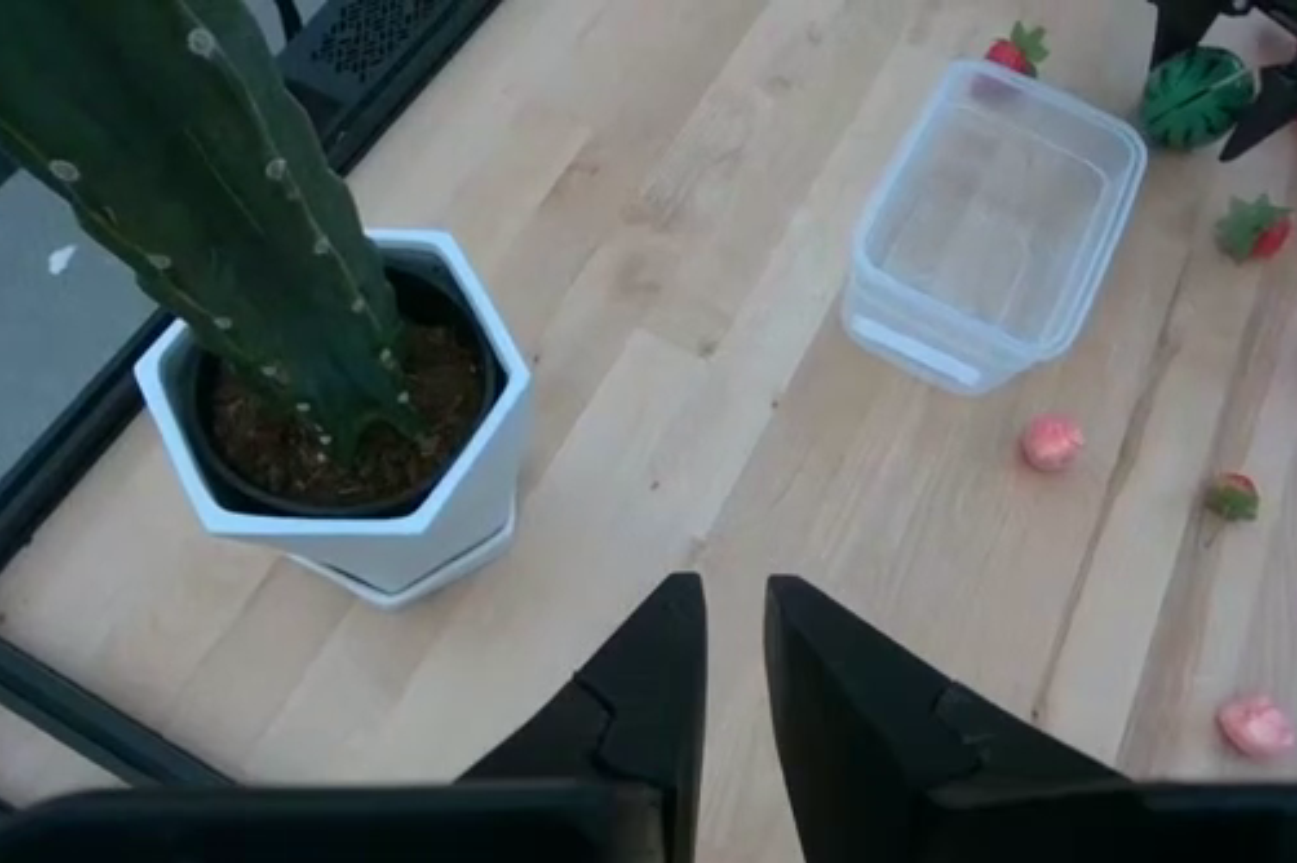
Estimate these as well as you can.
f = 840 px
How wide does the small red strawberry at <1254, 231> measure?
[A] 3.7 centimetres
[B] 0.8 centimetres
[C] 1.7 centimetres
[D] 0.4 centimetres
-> [A] 3.7 centimetres
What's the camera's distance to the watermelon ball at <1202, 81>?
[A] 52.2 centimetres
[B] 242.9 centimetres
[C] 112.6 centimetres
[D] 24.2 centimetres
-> [A] 52.2 centimetres
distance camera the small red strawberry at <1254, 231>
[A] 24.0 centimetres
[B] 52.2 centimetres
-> [B] 52.2 centimetres
